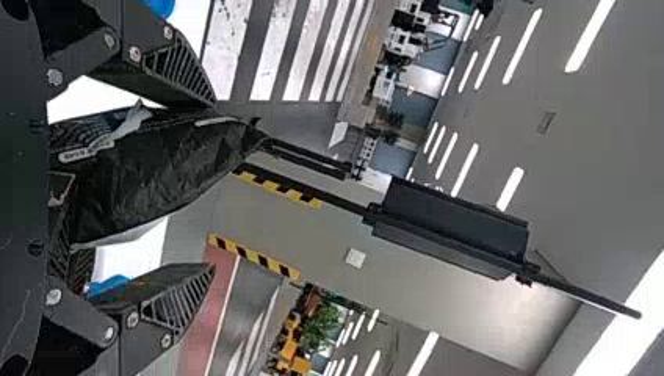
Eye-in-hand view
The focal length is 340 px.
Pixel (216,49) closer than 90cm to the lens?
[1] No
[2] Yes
[1]
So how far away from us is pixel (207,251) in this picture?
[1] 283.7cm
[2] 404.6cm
[1]
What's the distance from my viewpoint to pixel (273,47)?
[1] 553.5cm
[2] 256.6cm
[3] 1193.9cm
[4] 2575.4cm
[2]
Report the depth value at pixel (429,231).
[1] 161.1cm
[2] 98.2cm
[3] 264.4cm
[1]
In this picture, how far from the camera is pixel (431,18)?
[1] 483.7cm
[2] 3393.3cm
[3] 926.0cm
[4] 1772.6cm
[3]
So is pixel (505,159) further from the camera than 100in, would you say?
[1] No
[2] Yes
[2]
